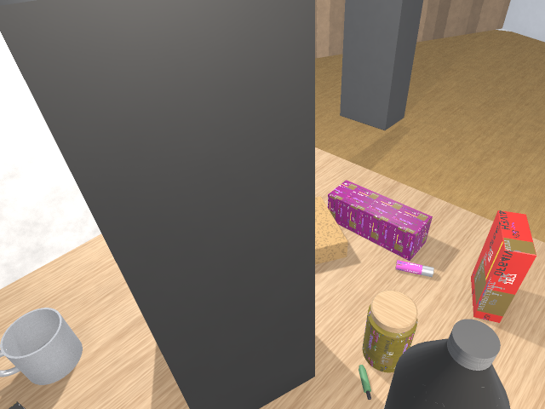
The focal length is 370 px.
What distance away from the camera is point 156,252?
286 millimetres

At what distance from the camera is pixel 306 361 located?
51.0 cm

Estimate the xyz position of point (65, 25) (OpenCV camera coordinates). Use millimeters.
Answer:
(-103, -89, 183)

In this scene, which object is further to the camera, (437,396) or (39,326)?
(39,326)

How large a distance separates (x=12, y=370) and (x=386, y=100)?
2282mm

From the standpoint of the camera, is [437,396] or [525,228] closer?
[437,396]

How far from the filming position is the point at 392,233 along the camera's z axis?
0.707 meters

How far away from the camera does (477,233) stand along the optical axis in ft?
2.476

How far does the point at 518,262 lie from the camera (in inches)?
20.18

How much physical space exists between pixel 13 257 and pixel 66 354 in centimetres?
36.5

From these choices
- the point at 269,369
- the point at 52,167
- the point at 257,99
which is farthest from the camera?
the point at 52,167

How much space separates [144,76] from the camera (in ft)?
0.698

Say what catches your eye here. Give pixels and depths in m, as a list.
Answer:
- plug (364,381): 0.530 m
- battery (415,268): 0.676 m
- box (501,265): 0.525 m
- jar (389,329): 0.480 m

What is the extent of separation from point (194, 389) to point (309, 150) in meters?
0.304

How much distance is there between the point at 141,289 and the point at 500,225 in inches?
20.15

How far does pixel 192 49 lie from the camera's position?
217 millimetres

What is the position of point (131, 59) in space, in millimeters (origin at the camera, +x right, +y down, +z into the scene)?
(-79, -81, 205)

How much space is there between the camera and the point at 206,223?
0.294m
